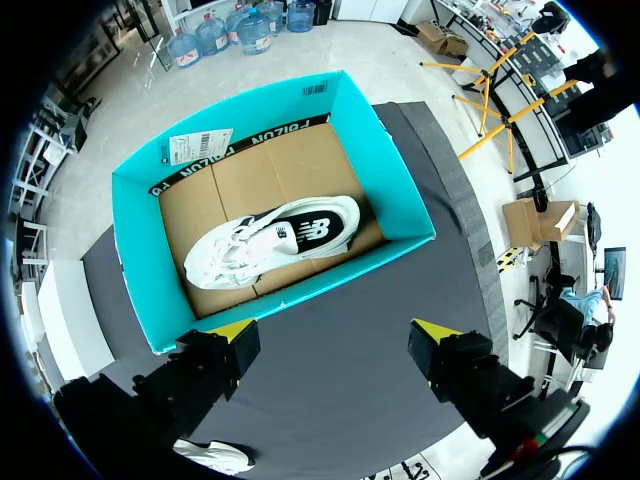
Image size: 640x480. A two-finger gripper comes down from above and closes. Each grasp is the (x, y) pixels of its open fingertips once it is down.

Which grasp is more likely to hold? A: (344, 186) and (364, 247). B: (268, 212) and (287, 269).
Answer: B

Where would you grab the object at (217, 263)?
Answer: [[259, 213], [277, 272]]

